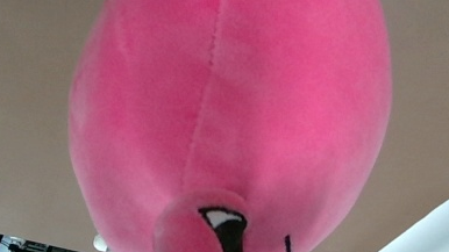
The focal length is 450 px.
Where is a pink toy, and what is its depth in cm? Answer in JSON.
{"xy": [232, 87], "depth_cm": 14.8}
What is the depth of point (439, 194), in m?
0.80
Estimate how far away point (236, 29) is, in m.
0.15
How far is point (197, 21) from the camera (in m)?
0.15
